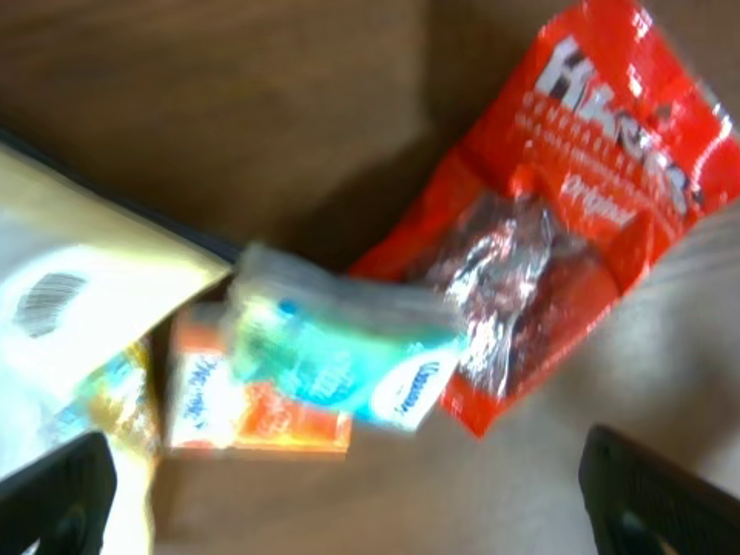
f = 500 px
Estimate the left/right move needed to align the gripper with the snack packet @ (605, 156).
9.3 centimeters right
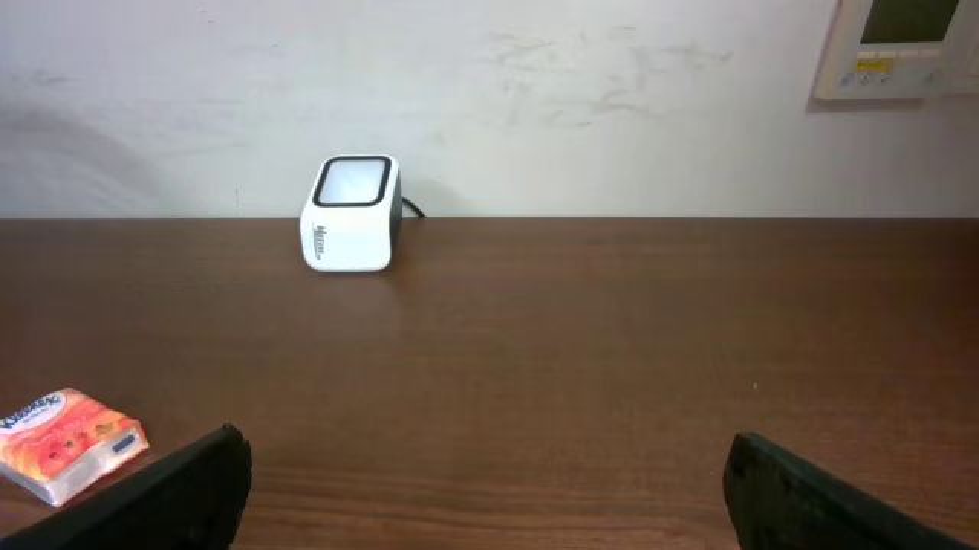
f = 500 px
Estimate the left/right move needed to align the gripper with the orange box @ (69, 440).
24.3 centimeters left
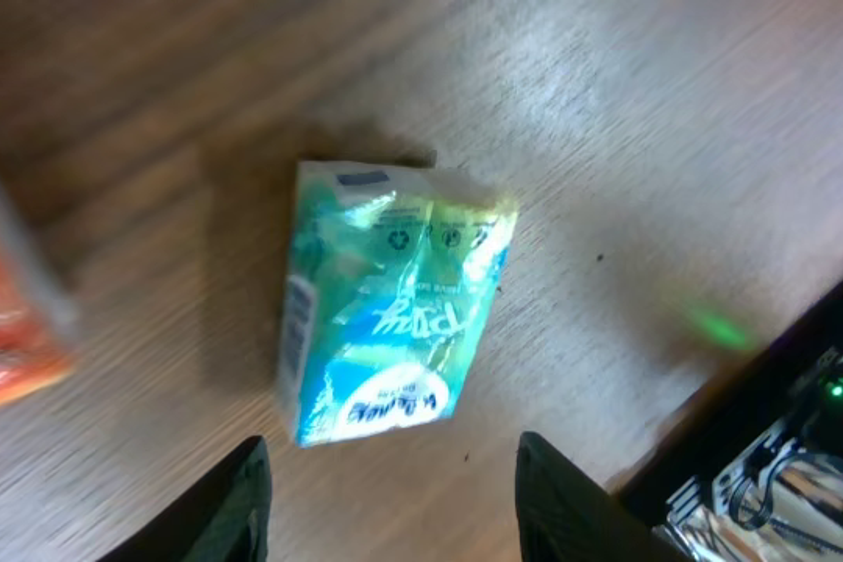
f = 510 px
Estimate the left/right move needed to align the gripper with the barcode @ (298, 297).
2.3 centimeters left
